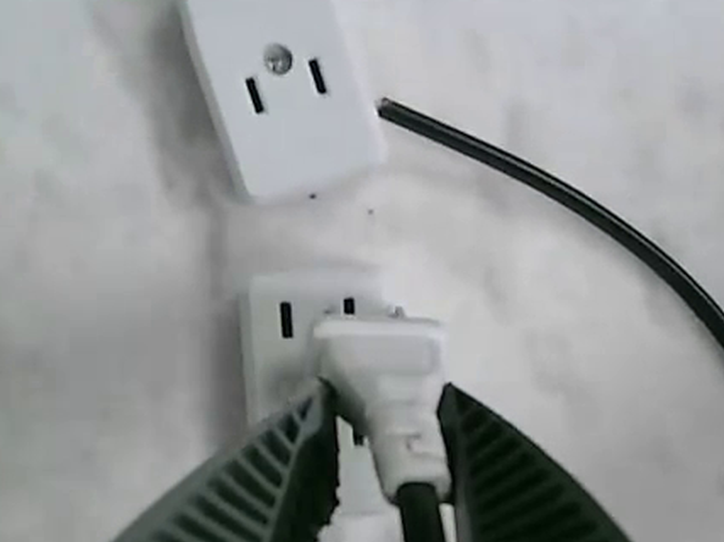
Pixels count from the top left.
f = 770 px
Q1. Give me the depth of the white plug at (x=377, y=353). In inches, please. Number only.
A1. 5.1

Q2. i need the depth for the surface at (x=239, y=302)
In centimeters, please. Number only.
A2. 16.3

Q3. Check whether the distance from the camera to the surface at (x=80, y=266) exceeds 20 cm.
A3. no

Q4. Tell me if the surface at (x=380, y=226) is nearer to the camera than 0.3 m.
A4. yes

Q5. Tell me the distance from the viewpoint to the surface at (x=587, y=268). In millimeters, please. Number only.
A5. 173

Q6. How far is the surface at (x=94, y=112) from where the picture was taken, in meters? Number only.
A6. 0.156

